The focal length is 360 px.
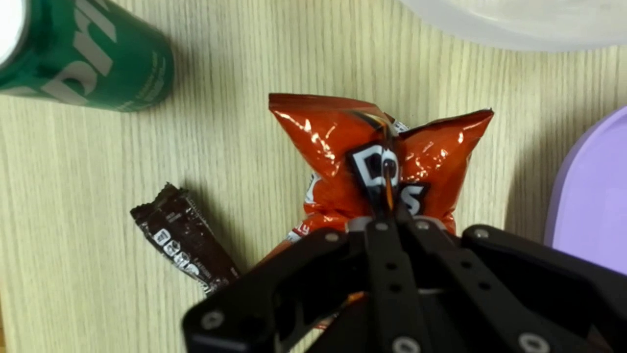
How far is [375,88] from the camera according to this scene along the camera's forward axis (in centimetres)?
22.1

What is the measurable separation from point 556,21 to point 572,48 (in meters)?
0.021

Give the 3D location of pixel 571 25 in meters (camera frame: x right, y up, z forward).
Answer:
(0.144, 0.085, 0.202)

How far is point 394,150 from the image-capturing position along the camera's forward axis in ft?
0.511

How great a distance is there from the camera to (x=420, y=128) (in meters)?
0.168

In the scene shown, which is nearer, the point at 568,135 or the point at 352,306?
the point at 352,306

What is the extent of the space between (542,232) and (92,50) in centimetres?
25.9

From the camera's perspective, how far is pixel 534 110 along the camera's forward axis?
0.703 ft

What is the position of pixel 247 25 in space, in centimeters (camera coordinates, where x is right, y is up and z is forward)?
(-4.3, 9.4, 22.4)

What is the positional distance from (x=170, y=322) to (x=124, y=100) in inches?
5.92

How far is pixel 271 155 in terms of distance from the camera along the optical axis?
230 millimetres

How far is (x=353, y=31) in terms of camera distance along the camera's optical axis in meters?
0.220

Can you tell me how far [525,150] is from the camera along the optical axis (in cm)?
21.6

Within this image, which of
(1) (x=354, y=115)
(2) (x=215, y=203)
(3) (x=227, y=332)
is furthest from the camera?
(2) (x=215, y=203)

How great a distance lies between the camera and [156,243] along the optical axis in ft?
0.685

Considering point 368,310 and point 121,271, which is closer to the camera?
point 368,310

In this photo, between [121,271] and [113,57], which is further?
[121,271]

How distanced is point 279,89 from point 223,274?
0.118 metres

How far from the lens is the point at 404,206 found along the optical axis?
14.7cm

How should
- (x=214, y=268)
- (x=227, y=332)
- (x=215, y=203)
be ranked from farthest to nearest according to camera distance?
1. (x=215, y=203)
2. (x=214, y=268)
3. (x=227, y=332)

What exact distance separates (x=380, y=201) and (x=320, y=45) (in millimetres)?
119

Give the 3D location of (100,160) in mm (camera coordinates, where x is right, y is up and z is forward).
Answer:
(-144, 11, 240)

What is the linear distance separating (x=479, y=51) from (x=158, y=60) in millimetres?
187
